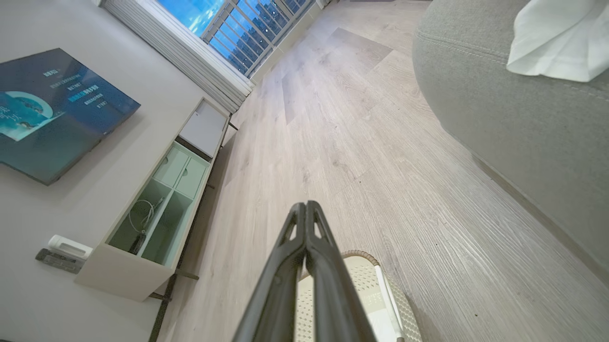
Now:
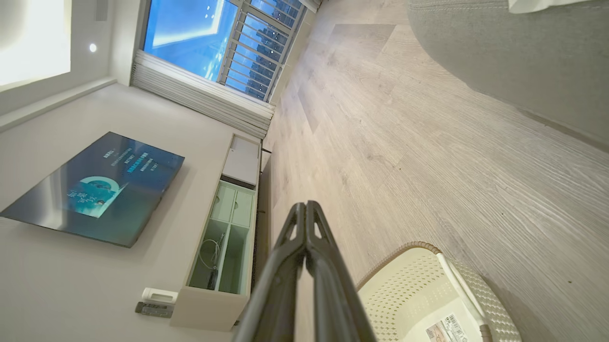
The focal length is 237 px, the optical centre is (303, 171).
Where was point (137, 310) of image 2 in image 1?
[38, 257]
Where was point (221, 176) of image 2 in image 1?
[177, 138]
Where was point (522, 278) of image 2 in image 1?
[438, 303]
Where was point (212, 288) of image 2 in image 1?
[135, 252]
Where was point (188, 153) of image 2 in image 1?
[145, 101]
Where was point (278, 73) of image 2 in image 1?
[268, 53]
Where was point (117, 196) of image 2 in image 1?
[47, 124]
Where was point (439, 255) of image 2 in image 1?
[377, 268]
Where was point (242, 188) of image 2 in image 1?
[196, 157]
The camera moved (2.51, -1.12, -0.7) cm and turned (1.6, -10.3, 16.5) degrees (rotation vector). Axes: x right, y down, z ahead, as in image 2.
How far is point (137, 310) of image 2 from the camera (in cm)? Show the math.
In image 1: (38, 257)
Lens distortion: too large to triangulate
Depth by eye ~ 130.3 cm
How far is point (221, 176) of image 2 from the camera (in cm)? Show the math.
In image 1: (177, 138)
Lens distortion: small
Corrected for the turn = (177, 138) rotated by (-1.6, 10.3, -16.5) degrees = (224, 175)
Parallax in x = 224 - 221 = 3 px, too small to triangulate
Depth by eye ~ 208.7 cm
